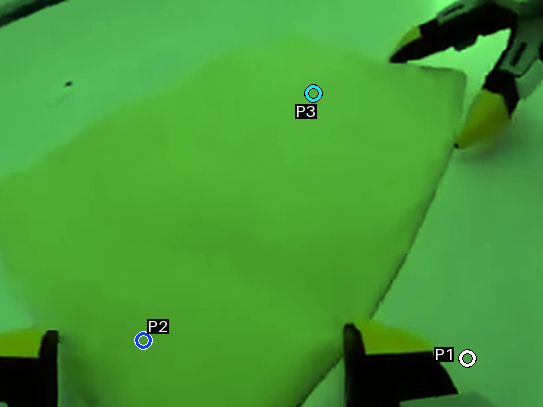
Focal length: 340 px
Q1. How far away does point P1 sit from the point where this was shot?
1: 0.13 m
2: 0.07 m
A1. 1

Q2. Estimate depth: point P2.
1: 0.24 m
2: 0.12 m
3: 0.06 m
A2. 2

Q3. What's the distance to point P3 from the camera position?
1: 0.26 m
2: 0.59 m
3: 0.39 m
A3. 1

